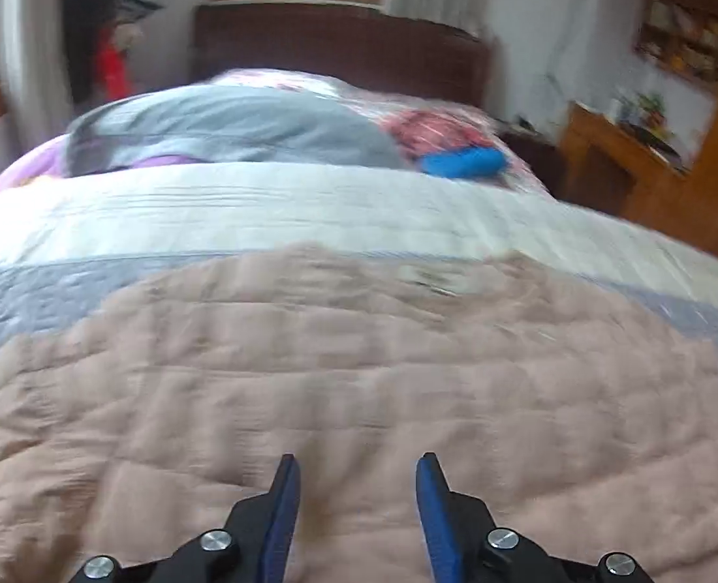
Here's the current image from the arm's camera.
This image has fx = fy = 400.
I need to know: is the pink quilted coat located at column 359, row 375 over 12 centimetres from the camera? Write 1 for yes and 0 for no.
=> 1
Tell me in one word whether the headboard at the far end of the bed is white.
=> No
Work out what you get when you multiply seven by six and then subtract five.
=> Thirty-seven
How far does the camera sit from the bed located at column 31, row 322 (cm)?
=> Approx. 23.6 centimetres
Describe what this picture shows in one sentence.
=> A two-fingered gripper is held over a quilted garment spread out on a bed, with bedding, a headboard and wooden furniture in the background.
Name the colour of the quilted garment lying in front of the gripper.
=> Pinkish beige
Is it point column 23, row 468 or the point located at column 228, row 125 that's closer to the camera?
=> Point column 23, row 468
